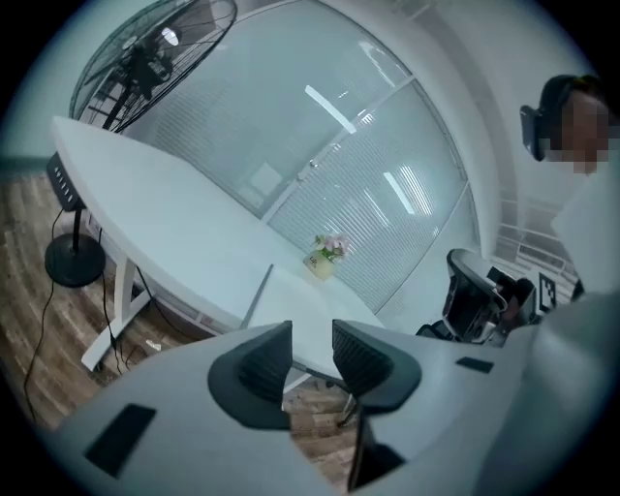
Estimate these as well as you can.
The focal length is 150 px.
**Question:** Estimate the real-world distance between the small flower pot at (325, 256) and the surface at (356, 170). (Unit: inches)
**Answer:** 21.2 in

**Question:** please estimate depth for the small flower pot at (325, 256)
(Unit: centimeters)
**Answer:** 55.3 cm

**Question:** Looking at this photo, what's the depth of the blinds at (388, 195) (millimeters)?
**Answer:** 821 mm

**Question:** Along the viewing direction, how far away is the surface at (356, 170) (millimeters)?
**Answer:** 735 mm

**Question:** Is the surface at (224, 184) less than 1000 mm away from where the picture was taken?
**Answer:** yes

